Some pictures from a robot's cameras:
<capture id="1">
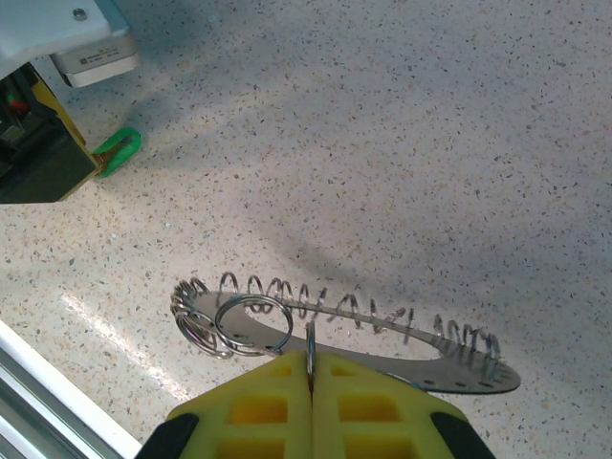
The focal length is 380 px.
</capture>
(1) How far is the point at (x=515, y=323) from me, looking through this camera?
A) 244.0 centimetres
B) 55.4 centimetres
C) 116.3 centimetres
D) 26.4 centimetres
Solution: D)
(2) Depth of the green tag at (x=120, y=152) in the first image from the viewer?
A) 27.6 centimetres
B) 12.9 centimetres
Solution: A)
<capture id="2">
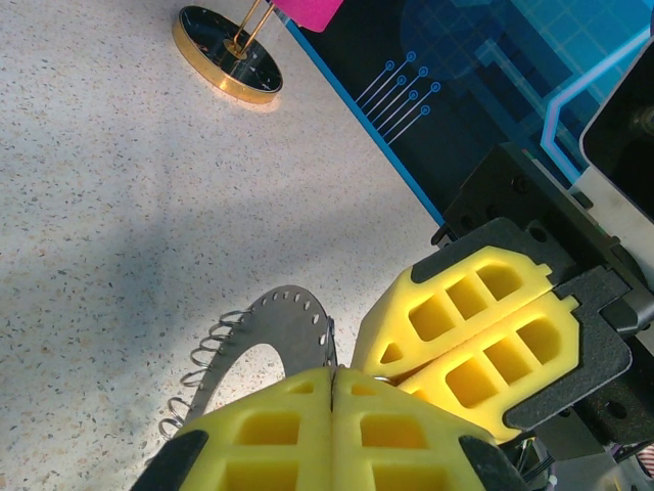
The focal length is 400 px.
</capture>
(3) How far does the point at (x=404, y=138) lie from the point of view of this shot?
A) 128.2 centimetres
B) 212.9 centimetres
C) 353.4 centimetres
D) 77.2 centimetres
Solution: D)
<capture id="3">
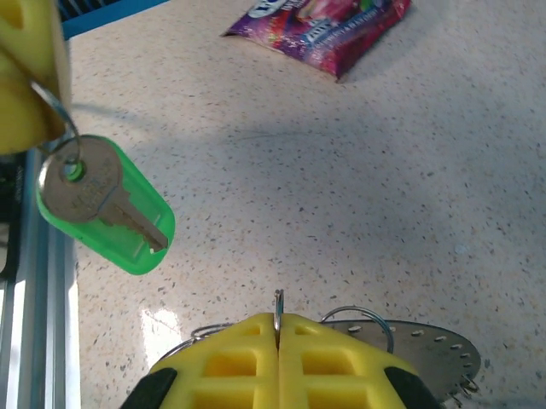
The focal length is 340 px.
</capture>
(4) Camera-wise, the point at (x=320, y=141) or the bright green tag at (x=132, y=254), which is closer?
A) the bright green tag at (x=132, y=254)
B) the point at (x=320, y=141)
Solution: A)
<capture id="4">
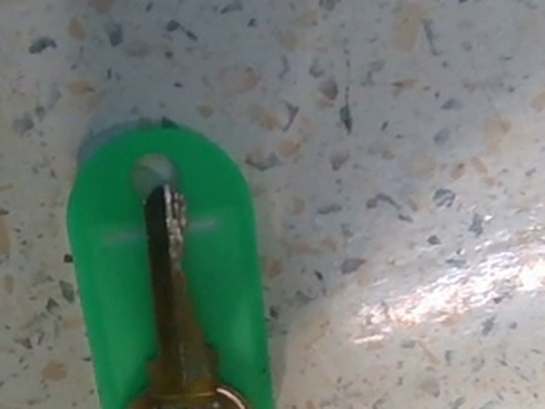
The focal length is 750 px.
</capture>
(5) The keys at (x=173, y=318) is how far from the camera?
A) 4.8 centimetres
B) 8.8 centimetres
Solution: B)
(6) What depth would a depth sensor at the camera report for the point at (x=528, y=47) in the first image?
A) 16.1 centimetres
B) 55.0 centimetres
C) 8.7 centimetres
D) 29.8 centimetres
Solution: D)
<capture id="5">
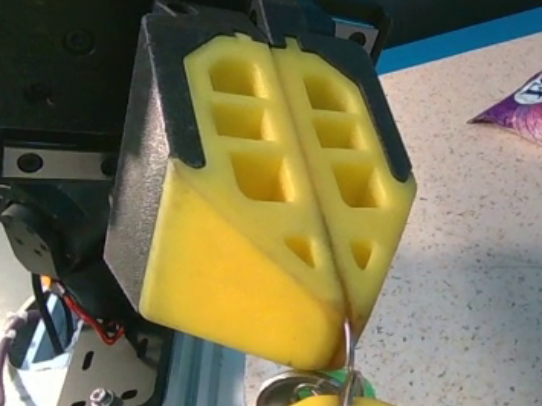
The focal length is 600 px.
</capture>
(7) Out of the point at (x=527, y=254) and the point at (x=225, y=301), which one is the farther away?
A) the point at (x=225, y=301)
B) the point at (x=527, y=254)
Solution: B)
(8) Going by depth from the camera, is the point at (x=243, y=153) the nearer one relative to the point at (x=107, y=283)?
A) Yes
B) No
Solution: A)
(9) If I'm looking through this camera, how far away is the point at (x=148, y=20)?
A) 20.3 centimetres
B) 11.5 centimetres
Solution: B)
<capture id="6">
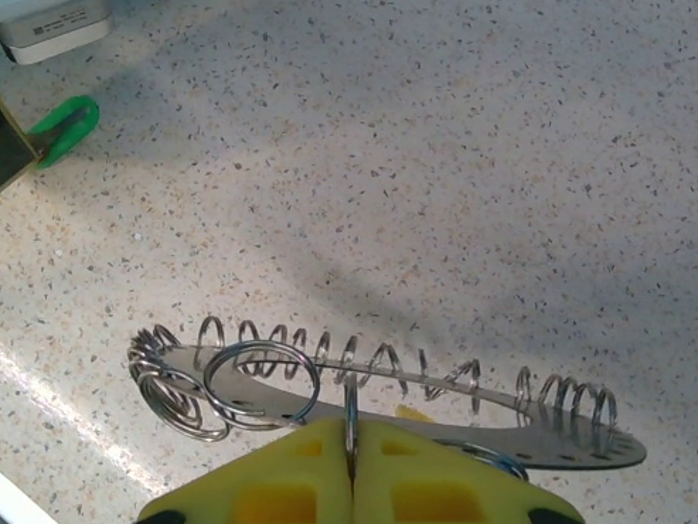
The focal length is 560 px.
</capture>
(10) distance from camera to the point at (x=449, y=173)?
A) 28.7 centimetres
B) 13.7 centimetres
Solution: A)
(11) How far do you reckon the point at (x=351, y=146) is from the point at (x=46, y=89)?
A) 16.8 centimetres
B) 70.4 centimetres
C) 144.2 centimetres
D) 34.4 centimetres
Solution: A)
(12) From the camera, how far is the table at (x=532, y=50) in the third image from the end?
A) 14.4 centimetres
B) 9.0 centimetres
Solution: B)
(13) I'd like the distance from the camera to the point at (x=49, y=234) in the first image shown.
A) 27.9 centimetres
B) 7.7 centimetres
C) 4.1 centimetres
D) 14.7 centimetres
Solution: A)
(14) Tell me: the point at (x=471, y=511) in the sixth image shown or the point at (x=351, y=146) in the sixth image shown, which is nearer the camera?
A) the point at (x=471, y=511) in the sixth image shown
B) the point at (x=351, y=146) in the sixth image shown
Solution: A)
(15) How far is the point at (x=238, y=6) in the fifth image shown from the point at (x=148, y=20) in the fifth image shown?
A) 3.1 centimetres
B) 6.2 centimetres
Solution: A)
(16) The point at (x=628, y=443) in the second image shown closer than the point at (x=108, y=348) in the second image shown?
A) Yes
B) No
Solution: A)
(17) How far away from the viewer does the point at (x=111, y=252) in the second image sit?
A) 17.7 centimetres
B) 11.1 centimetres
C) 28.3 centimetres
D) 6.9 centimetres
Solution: C)
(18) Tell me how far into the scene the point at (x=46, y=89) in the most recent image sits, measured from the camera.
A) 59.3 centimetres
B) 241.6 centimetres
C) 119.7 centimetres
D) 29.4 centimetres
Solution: D)
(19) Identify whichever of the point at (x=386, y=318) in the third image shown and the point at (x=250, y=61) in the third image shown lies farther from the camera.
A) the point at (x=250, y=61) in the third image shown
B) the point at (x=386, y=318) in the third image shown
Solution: A)
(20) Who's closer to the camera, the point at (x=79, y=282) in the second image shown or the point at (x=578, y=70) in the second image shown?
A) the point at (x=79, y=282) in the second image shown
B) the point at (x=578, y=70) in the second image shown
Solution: A)
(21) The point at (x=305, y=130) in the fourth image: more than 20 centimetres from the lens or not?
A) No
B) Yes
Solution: A)
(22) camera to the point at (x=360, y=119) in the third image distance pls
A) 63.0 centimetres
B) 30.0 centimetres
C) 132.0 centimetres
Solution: B)
